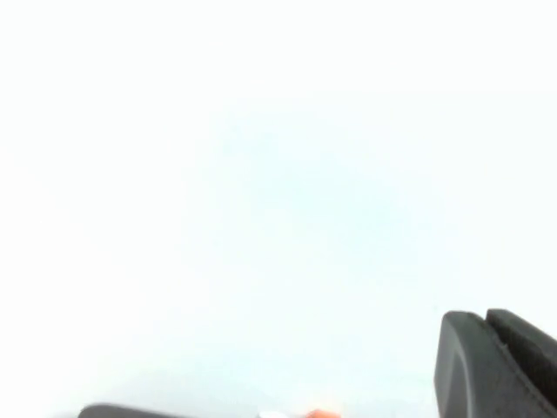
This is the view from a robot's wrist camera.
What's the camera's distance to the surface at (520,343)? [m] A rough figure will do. 0.09m.
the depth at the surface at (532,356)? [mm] 91mm.
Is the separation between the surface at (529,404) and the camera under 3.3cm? No.
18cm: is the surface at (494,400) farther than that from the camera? No.
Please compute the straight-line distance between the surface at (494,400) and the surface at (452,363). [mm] 27mm.
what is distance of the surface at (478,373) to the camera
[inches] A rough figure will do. 3in.
